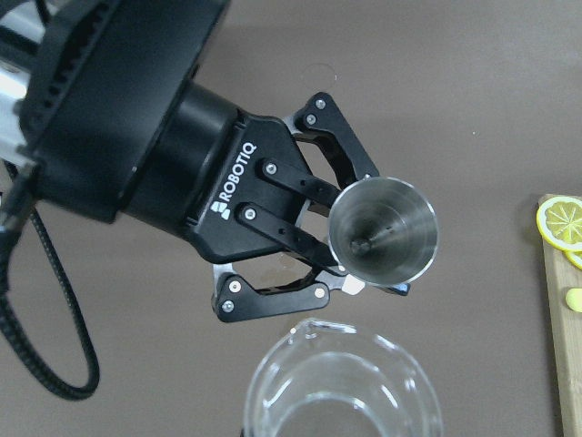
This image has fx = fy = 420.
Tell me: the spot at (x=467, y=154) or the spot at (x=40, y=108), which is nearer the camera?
spot at (x=40, y=108)
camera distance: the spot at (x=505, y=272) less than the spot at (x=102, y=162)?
no
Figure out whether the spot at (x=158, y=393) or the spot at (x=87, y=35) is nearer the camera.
spot at (x=87, y=35)
